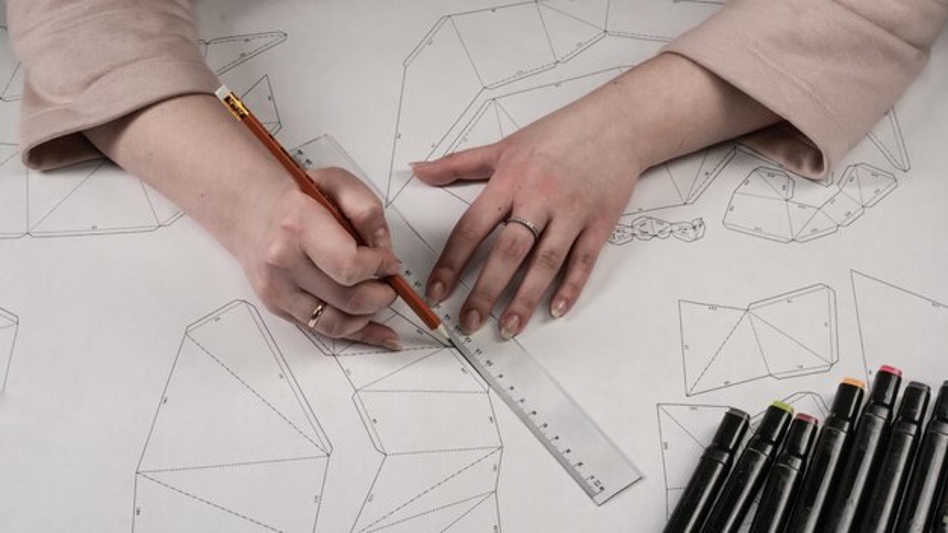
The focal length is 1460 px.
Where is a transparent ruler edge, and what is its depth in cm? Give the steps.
Position in the image: (536, 371)
Edges: (312, 141), (618, 492)
Span in the image = √((618 - 312)² + (492 - 141)²) = 466 px
Real span ≈ 27.4 cm
Depth = focal length · real span / span in the image = 1460 · 27.4 / 466 = 85.8 cm
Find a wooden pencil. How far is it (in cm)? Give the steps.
Position in the image: (326, 203)
Edges: (220, 88), (447, 339)
Span in the image = √((447 - 220)² + (339 - 88)²) = 338 px
Real span ≈ 19.4 cm
Depth = focal length · real span / span in the image = 1460 · 19.4 / 338 = 83.8 cm
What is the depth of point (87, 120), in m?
0.947
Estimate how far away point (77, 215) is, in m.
0.971
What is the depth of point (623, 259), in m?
0.952
